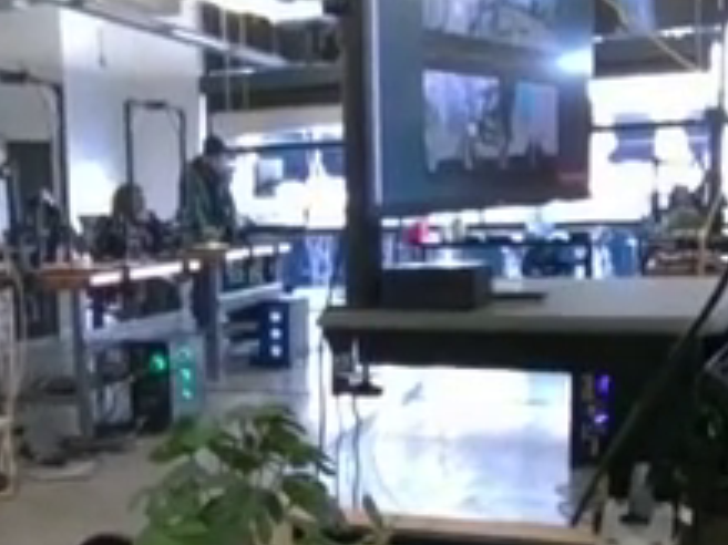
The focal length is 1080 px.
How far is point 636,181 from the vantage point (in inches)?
194.87

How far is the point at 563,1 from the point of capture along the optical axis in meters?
1.862

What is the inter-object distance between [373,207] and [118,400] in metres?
3.840

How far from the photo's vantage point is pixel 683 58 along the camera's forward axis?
5.340 metres

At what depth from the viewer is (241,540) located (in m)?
0.691

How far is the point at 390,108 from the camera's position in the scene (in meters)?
1.331

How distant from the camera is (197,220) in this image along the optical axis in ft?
17.375

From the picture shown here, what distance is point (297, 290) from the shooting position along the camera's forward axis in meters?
5.493

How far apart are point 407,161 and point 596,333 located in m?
0.316

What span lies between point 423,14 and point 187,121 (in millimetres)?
4407

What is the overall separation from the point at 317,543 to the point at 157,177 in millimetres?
5011

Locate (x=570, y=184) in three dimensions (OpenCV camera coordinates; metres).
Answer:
(0.332, -0.141, 1.885)

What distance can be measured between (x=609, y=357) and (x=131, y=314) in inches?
162.27

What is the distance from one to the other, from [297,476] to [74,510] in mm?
3316

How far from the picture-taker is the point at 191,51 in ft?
18.803

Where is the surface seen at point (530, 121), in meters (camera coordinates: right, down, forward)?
(0.245, -0.226, 1.736)

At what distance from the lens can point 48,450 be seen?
458.3cm

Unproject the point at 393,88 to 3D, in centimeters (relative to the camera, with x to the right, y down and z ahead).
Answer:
(3.0, -21.8, 134.1)
